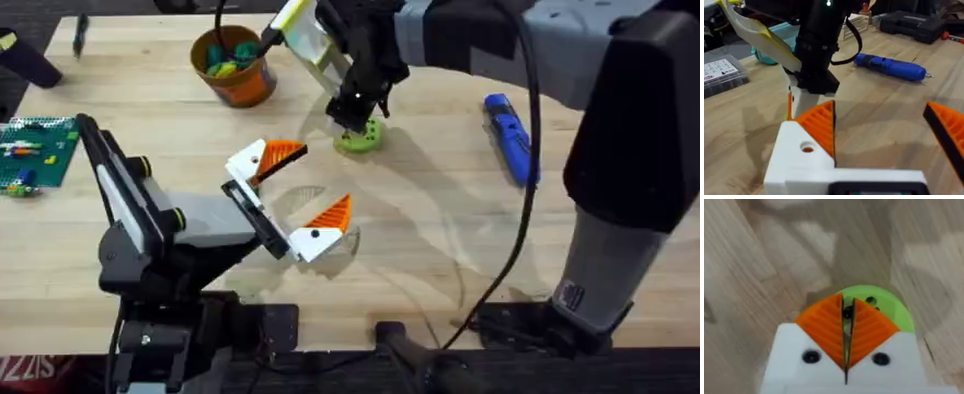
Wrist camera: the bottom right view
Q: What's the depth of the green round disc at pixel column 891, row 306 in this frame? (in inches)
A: around 8.0 inches
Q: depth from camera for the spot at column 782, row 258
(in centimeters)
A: around 21.8 centimeters
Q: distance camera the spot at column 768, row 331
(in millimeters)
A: around 236 millimeters
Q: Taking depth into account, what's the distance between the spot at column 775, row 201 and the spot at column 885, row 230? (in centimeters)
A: around 9.6 centimeters
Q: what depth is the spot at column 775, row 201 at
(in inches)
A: around 8.1 inches
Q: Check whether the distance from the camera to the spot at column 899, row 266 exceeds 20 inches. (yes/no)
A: no
